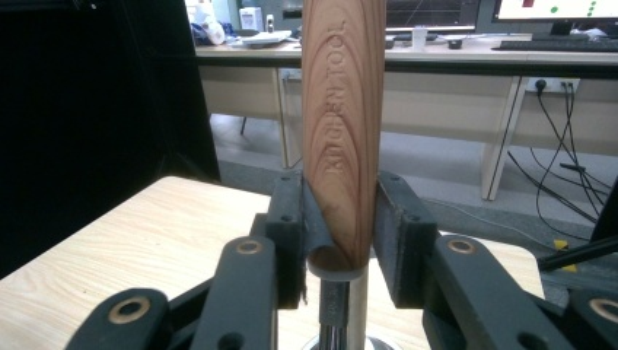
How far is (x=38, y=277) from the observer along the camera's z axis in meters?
0.518

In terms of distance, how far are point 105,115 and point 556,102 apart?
1.904 meters

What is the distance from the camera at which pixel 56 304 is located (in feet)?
1.545

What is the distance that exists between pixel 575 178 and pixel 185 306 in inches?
94.30

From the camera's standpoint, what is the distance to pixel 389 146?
238.4cm

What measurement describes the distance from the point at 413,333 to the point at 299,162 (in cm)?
173.6

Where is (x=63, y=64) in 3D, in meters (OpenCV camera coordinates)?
(-0.870, -0.390, 1.117)

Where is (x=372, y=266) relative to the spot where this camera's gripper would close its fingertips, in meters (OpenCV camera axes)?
(0.091, 0.136, 0.380)

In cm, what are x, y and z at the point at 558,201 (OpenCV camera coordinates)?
(134.8, 14.7, 169.1)

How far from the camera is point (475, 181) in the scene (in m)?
1.906

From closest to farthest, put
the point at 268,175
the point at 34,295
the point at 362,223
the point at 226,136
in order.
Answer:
1. the point at 362,223
2. the point at 34,295
3. the point at 268,175
4. the point at 226,136

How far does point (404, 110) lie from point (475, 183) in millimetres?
690

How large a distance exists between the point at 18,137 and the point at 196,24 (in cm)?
123.5

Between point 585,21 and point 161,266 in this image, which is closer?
point 161,266

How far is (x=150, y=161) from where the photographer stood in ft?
4.955

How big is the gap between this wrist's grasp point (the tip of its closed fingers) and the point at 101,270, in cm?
56.1

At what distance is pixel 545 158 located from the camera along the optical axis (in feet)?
6.691

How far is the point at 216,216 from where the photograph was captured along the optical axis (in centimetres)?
62.7

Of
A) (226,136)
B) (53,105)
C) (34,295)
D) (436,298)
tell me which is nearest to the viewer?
(436,298)

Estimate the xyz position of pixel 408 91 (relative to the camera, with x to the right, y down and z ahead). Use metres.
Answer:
(0.500, -0.416, 1.576)

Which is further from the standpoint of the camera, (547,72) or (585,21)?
(585,21)

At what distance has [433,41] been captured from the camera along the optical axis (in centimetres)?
167.9

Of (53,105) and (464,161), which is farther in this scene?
(464,161)

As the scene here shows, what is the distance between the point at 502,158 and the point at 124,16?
1.815 m

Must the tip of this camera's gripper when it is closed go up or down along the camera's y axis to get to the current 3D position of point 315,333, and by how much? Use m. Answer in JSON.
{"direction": "down", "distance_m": 0.193}

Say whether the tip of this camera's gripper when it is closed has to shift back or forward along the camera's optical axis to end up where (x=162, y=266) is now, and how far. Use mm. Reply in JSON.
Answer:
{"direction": "forward", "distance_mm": 409}

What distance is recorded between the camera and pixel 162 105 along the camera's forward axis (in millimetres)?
1462
